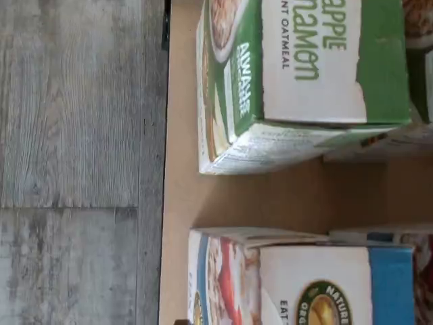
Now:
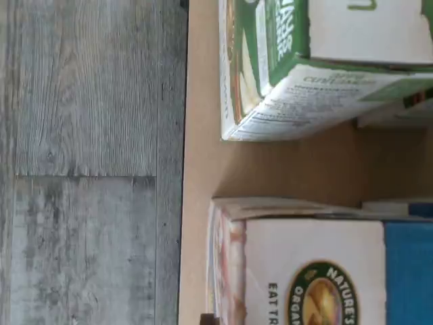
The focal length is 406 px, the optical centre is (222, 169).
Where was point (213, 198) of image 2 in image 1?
[193, 228]
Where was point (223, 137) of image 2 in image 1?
[200, 171]
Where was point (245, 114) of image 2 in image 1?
[218, 155]
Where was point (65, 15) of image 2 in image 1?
[53, 56]
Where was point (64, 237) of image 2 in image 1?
[48, 267]
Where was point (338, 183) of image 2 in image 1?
[307, 213]
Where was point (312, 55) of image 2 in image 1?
[266, 117]
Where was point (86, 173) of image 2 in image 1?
[70, 204]
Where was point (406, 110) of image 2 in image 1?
[363, 149]
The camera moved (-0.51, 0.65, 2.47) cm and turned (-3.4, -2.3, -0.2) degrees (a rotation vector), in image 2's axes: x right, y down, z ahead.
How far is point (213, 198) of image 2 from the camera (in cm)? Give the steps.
Same point in image 1: (193, 228)
Lens distortion: small
Without the rotation = (193, 228) rotated by (3.4, 2.3, 0.2) degrees = (209, 203)
Disparity in y = 203 - 198 = 5 px, too small to triangulate
Depth ~ 32.2 cm
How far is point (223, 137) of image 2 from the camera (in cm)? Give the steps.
Same point in image 1: (200, 171)
Lens distortion: small
Without the rotation = (200, 171) rotated by (3.4, 2.3, 0.2) degrees = (216, 147)
Disparity in y = 147 - 137 = 10 px
Pixels from centre = 147 - 169 = -22 px
Depth = (focal length * move down - pixels from centre * move ahead) / disparity = (406 * 0.65 - (-22) * 2.47) / 10 = (263.9 - (-54.34)) / 10 = 318.24 / 10 = 31.8 cm
